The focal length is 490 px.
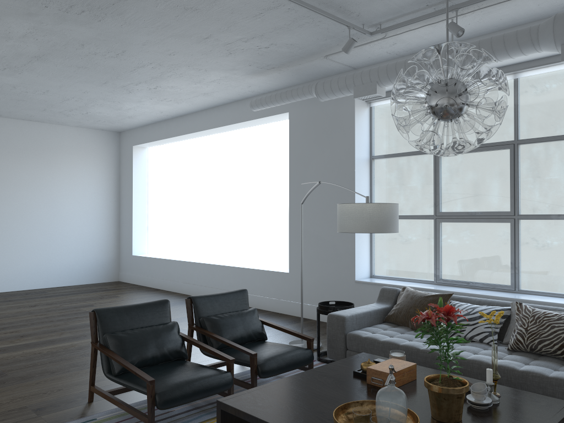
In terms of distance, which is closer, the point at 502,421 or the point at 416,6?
the point at 502,421

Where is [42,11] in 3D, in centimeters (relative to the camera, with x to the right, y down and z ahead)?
(-216, -180, 440)

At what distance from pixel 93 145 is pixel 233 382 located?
8093 millimetres

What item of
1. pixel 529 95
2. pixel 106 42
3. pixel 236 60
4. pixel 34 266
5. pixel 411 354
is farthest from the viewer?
pixel 529 95

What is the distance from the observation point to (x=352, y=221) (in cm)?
330

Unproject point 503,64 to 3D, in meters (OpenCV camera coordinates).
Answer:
(2.26, -1.50, 4.98)

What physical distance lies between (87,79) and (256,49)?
2595 mm

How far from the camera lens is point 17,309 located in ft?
23.9

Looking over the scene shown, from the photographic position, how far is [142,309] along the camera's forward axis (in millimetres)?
3839

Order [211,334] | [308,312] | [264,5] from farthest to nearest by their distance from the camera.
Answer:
[308,312] → [264,5] → [211,334]

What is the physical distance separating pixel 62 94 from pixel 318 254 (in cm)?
452

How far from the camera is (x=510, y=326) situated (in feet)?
12.3

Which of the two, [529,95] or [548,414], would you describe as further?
[529,95]

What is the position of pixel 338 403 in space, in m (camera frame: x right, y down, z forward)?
(0.29, 1.00, 2.54)

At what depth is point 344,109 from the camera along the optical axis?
6231 mm

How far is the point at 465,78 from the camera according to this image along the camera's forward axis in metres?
2.54

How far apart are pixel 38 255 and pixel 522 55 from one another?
8846mm

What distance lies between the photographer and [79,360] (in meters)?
4.69

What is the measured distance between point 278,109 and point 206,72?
1289 mm

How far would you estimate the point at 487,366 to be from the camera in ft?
10.7

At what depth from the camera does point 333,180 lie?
6.35m

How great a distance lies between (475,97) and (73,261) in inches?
370

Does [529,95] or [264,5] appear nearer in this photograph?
[264,5]
